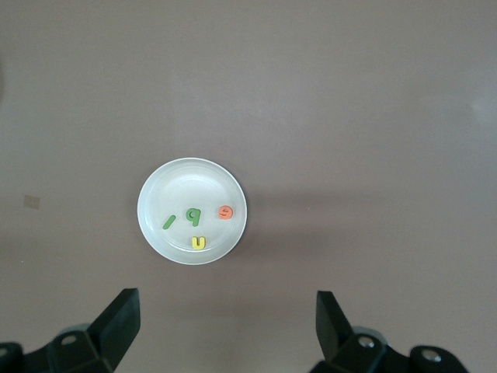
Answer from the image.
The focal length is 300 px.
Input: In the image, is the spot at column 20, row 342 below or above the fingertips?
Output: below
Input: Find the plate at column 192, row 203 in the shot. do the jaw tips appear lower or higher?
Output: lower
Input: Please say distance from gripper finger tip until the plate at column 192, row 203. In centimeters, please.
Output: about 41.3 centimeters
